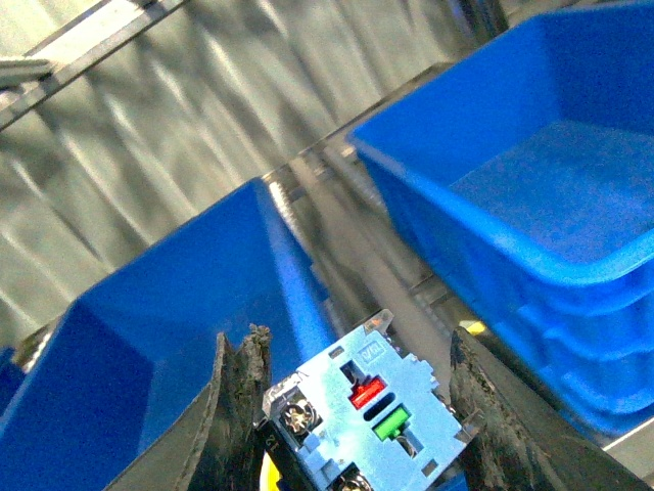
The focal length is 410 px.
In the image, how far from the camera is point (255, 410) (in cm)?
8.0

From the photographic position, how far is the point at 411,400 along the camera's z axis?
8.4 centimetres

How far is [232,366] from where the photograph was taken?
0.08 metres

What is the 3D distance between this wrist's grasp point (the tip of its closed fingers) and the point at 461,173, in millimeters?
599

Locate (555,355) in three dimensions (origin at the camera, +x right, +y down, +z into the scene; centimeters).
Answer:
(16.2, 7.5, 28.7)

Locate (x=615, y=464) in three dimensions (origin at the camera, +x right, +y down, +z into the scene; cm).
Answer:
(4.4, 3.3, 6.1)

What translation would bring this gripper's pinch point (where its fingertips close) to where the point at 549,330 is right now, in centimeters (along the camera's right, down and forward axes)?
(13.8, 3.1, 16.5)

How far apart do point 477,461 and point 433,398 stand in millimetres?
15

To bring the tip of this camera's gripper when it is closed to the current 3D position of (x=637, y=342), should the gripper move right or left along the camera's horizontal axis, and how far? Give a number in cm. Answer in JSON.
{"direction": "right", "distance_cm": 17.3}

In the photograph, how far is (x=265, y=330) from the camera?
0.09 meters

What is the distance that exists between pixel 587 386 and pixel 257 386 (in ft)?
0.91

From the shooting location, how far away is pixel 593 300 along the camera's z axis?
0.695 feet

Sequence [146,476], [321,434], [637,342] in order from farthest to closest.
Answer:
[637,342] → [321,434] → [146,476]

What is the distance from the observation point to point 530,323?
282mm

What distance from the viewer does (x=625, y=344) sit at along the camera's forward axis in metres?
0.23

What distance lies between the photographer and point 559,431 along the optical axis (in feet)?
0.22

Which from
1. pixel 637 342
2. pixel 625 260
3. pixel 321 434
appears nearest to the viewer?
pixel 321 434

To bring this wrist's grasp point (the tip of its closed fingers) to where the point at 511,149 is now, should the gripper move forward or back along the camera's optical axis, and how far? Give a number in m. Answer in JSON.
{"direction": "forward", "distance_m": 0.541}

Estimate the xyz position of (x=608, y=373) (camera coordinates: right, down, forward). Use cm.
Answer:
(17.3, 7.6, 24.8)

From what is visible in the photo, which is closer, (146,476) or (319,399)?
(146,476)

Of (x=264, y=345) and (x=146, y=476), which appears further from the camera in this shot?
(x=264, y=345)

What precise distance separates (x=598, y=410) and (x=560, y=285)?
12.1cm

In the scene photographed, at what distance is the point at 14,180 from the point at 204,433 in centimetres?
123.8

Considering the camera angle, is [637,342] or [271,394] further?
[637,342]

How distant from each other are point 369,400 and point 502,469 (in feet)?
0.09

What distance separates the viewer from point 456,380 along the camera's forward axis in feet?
0.30

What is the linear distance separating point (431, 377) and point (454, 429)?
0.01m
